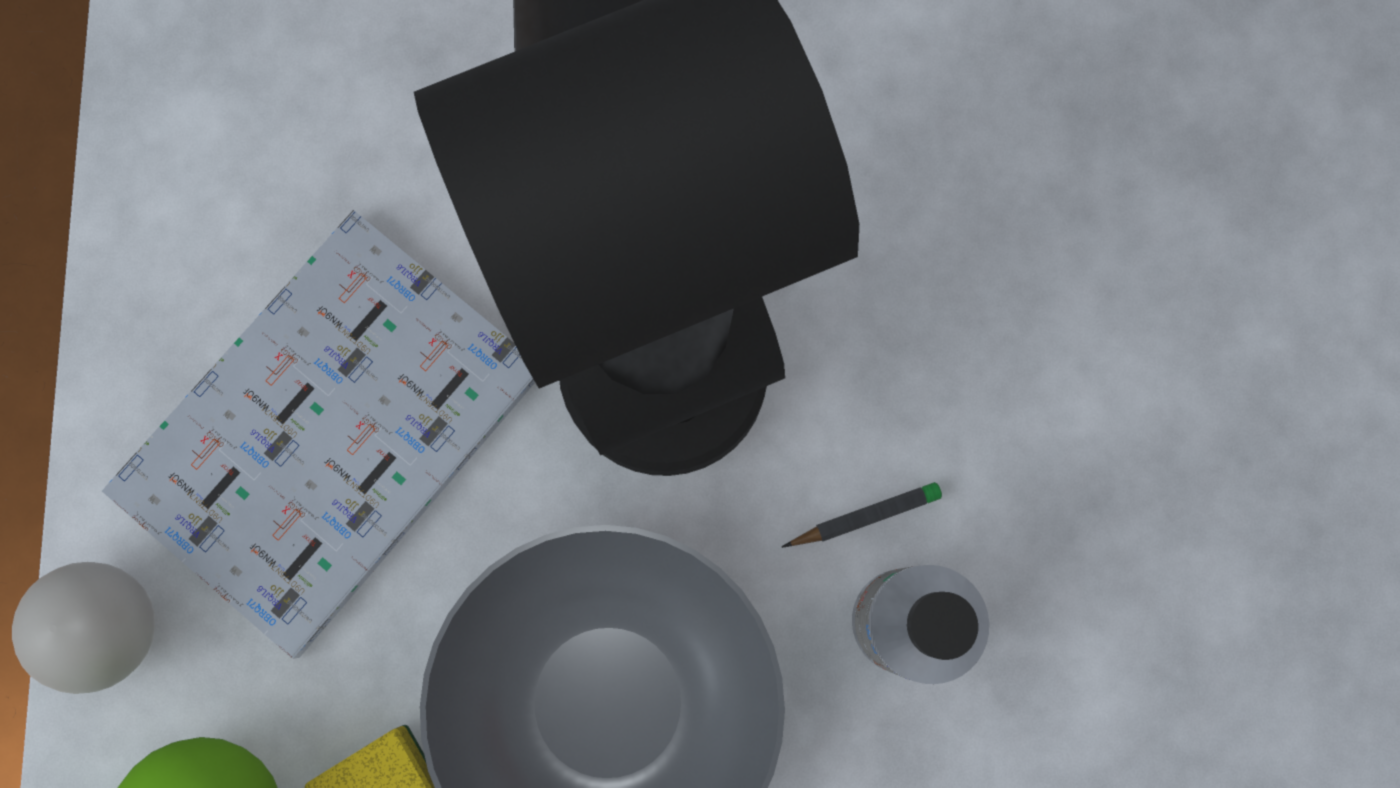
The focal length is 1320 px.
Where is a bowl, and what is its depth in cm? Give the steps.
Position in the image: (602, 671)
Opposite edges: (429, 656), (776, 656)
Size in pixels = 776 − 429 = 347 px
Physical size ≈ 17.6 cm
Distance from the camera = focal length × physical size ÷ size in pixels = 1320 × 17.6 ÷ 347 = 67.0 cm
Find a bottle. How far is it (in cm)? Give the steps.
Position in the image: (921, 623)
Opposite edges: (920, 566), (920, 682)
Size in pixels = 682 − 566 = 116 px
Physical size ≈ 5.3 cm
Distance from the camera = focal length × physical size ÷ size in pixels = 1320 × 5.3 ÷ 116 = 60.3 cm
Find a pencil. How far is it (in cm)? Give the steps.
Position in the image: (869, 515)
Opposite edges: (782, 546), (940, 489)
Size in pixels = √((940 − 782)² + (546 − 489)²) = 168 px
Physical size ≈ 9.0 cm
Distance from the camera = focal length × physical size ÷ size in pixels = 1320 × 9.0 ÷ 168 = 70.7 cm
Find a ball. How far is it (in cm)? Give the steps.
Position in the image: (83, 627)
Opposite edges: (83, 562), (83, 692)
Size in pixels = 692 − 562 = 130 px
Physical size ≈ 6.4 cm
Distance from the camera = focal length × physical size ÷ size in pixels = 1320 × 6.4 ÷ 130 = 65.0 cm
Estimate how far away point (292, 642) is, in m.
0.698
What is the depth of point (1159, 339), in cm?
73.4
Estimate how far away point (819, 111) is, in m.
0.319
